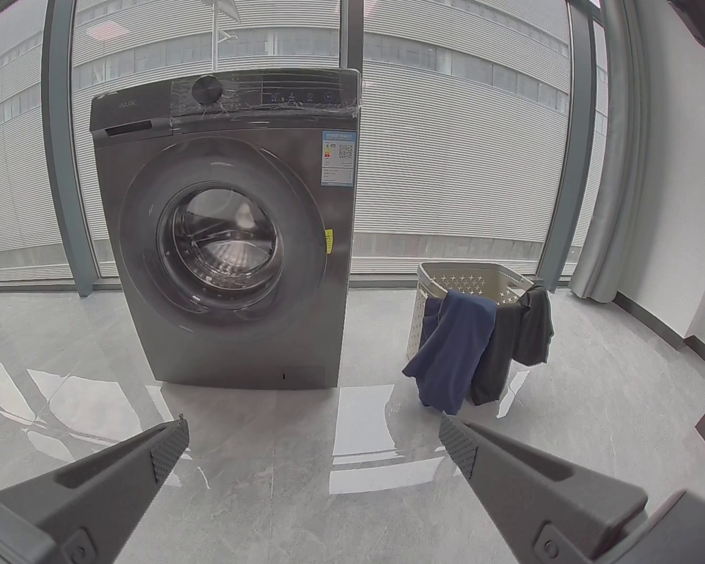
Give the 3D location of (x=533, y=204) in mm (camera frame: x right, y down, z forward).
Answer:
(1177, -494, 1565)

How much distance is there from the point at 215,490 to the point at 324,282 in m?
0.554

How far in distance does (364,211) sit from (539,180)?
1176 millimetres

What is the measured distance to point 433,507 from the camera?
1.628 feet

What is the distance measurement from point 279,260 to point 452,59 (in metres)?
1.388

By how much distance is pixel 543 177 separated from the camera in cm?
149.7

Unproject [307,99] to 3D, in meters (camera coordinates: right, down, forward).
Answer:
(-0.073, -0.345, 0.444)

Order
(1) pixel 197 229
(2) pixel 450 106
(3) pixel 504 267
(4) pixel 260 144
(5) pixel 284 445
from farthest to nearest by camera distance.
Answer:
1. (2) pixel 450 106
2. (3) pixel 504 267
3. (5) pixel 284 445
4. (1) pixel 197 229
5. (4) pixel 260 144

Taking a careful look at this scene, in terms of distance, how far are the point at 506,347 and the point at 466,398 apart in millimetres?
212

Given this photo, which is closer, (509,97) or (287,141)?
(287,141)

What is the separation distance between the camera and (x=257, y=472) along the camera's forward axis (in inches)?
20.69

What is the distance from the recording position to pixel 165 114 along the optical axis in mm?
395

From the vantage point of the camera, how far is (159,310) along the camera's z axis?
0.582m

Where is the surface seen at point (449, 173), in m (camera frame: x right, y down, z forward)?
(0.535, -0.580, 1.380)

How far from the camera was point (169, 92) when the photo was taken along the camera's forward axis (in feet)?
1.257

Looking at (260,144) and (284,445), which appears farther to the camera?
(284,445)

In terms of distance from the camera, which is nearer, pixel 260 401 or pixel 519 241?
pixel 260 401

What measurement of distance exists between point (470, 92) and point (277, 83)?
1255mm

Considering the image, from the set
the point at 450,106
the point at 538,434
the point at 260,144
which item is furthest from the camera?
the point at 450,106

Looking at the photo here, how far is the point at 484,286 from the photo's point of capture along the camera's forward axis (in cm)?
98.8

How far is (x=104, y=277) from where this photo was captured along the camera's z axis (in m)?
1.183

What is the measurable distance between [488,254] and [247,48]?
1727 millimetres

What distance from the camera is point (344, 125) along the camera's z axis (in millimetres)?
483
